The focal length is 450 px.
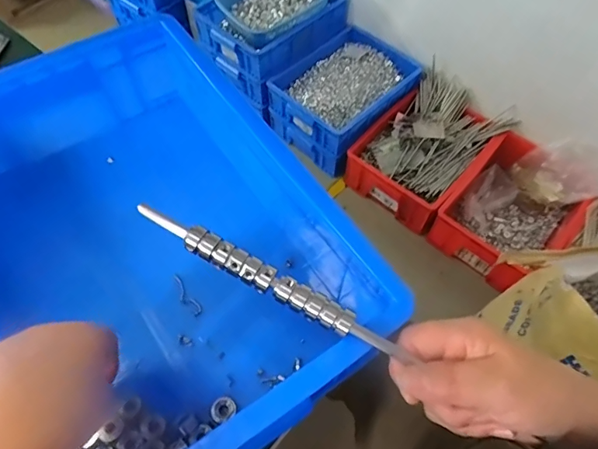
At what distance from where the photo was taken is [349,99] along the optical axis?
57.00 inches

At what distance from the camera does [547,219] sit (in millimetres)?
1377

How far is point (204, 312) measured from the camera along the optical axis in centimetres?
41.3

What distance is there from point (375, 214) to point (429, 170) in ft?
0.728

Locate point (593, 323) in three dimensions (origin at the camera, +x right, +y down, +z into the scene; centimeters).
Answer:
(41.5, 13.9, 63.4)

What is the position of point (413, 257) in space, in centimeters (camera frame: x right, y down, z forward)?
(36.9, 10.6, 145.1)

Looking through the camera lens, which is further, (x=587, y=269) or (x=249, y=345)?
(x=587, y=269)

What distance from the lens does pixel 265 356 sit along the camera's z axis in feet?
1.284

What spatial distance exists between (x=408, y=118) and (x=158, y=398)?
1.330 m

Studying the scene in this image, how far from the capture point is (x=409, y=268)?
148.9 centimetres

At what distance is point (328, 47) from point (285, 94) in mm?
348

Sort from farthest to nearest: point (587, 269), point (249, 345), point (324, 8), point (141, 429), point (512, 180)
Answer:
point (324, 8) > point (512, 180) > point (587, 269) > point (249, 345) > point (141, 429)

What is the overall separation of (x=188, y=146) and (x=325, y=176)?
100.1cm

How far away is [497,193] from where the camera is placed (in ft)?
4.490

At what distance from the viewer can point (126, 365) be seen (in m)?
0.383

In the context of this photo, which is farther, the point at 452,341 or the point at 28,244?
the point at 28,244

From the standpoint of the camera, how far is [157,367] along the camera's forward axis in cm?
38.4

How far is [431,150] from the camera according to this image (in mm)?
1373

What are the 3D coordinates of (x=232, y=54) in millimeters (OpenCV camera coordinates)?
(-215, -550, 1460)

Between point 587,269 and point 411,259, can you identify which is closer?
point 587,269

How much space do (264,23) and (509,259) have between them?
116.0 cm

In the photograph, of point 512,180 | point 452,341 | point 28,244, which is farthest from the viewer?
point 512,180

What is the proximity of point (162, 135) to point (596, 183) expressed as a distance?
1222mm
